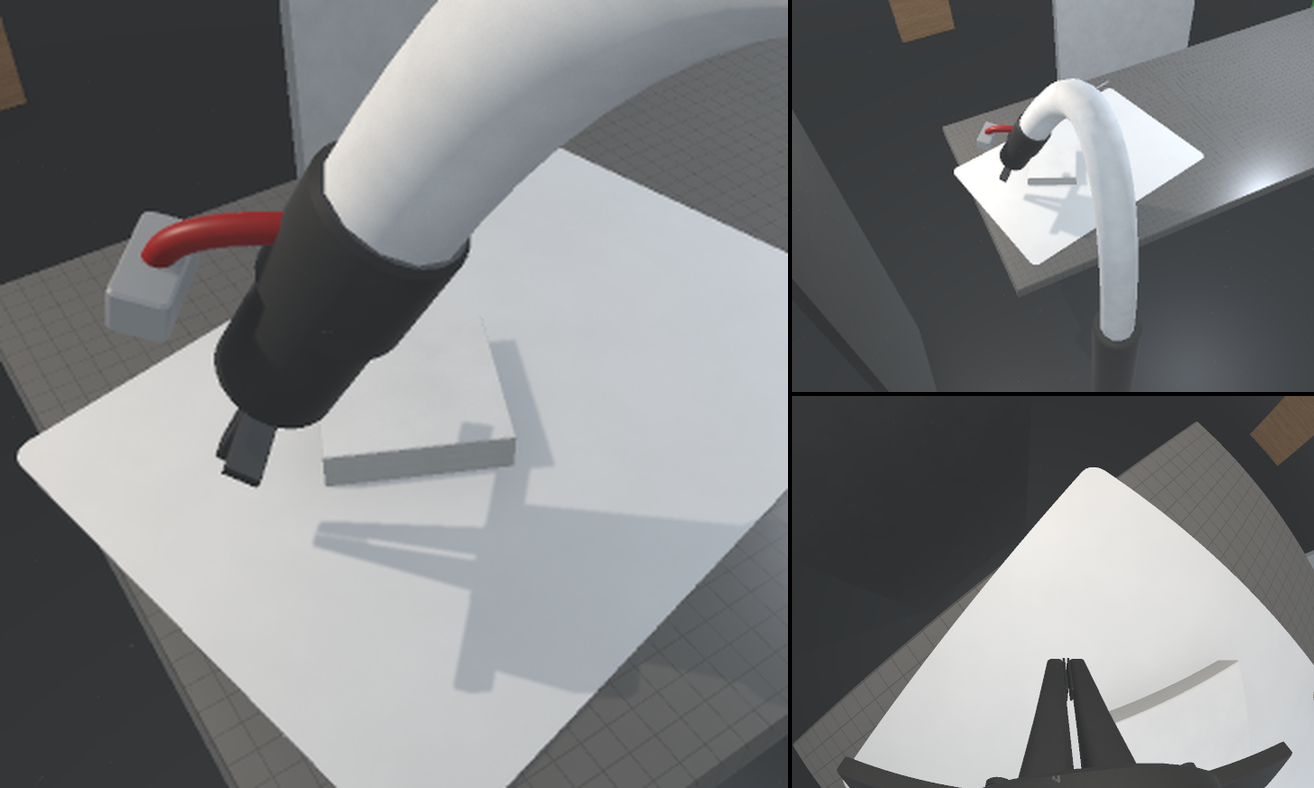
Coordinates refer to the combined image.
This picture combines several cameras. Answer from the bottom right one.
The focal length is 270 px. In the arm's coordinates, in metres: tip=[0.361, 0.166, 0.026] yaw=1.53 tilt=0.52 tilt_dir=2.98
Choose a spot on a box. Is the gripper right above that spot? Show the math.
Box: at (1190, 720)
Where the gripper would land: (1050, 655)
Offset right in the picture ≈ 0.093 m
Offset up in the picture ≈ -0.049 m
Picture right, in the arm's axes = (cos(yaw), sin(yaw)) = (cos(1.53), sin(1.53)) = (0.041, 0.999)
Picture up, in the arm's axes = (-sin(yaw), cos(yaw)) = (-0.999, 0.041)
Move = offset right * picture right + offset up * picture up = 0.093 * (0.041, 0.999) + (-0.049) * (-0.999, 0.041) = (0.053, 0.091) m
Goal = tip + move = (0.361, 0.166) + (0.053, 0.091) = (0.414, 0.257) m
Distance to move = sqrt(0.053^2 + 0.091^2) = 0.105 m
Lined up (within 0.02 m)? 0.105 >= 0.02, so no
